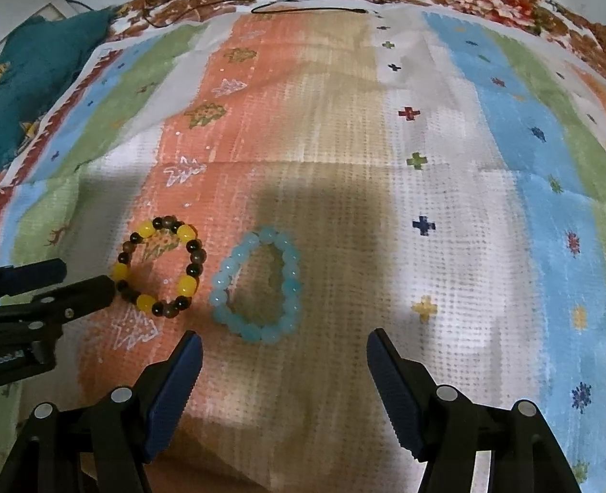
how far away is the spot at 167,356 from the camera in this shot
162 mm.
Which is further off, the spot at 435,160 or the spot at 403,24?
The spot at 403,24.
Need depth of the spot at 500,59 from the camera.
296 mm.
